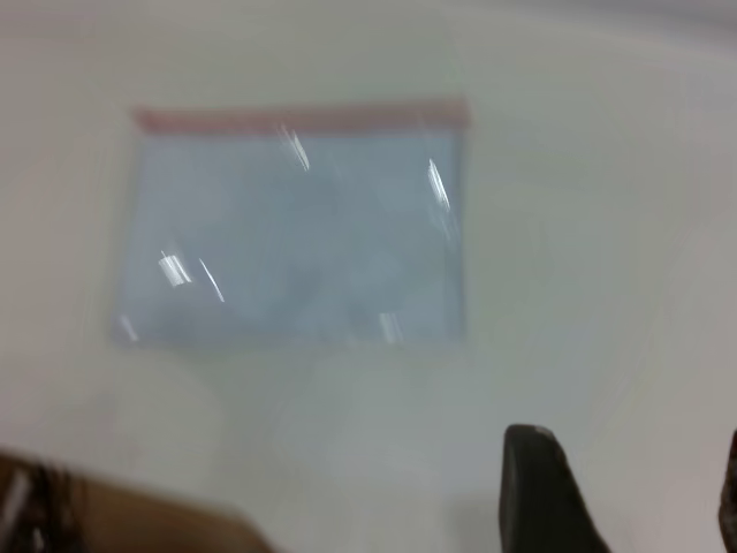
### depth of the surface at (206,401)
614 millimeters.

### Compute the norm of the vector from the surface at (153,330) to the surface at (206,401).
84 millimeters.

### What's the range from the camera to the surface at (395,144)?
674 millimeters.

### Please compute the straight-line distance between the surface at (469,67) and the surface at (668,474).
411 millimeters.

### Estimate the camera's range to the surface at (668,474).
565 millimeters.

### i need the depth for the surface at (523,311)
614 millimeters.

